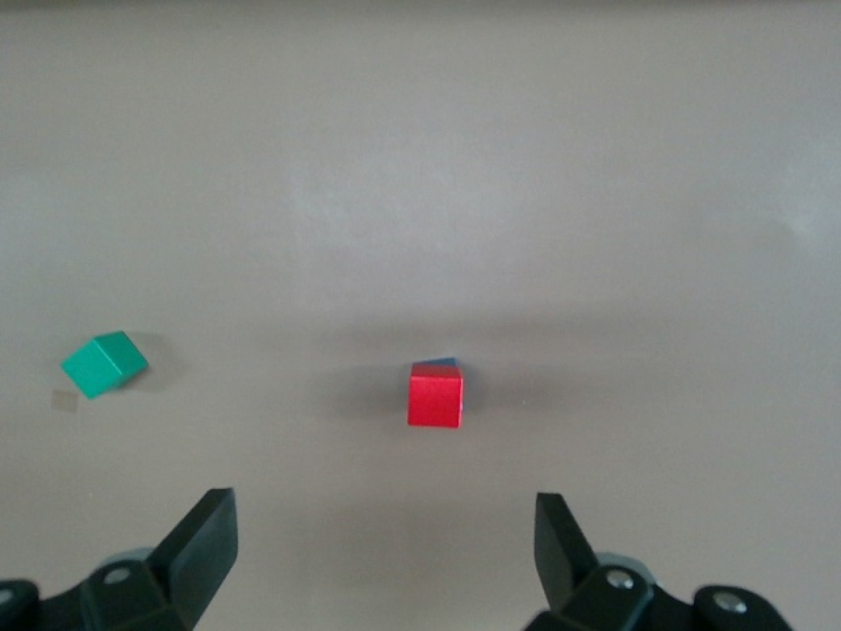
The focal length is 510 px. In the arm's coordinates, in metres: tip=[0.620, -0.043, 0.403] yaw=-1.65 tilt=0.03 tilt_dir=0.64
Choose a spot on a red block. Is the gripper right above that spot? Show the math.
Red block: at (434, 398)
Going straight down, the gripper lands at: (418, 337)
Offset right in the picture ≈ 0.016 m
Offset up in the picture ≈ -0.045 m
Picture right, in the arm's axes = (cos(yaw), sin(yaw)) = (cos(-1.65), sin(-1.65)) = (-0.079, -0.997)
Picture up, in the arm's axes = (-sin(yaw), cos(yaw)) = (0.997, -0.079)
Move = offset right × picture right + offset up × picture up = 0.016 × (-0.079, -0.997) + (-0.045) × (0.997, -0.079) = (-0.046, -0.012) m
Target = tip + move = (0.620, -0.043) + (-0.046, -0.012) = (0.574, -0.055) m
Distance to move = √((-0.046)² + (-0.012)²) = 0.048 m
Lined up (within 0.02 m)? 0.048 ≥ 0.02, so no
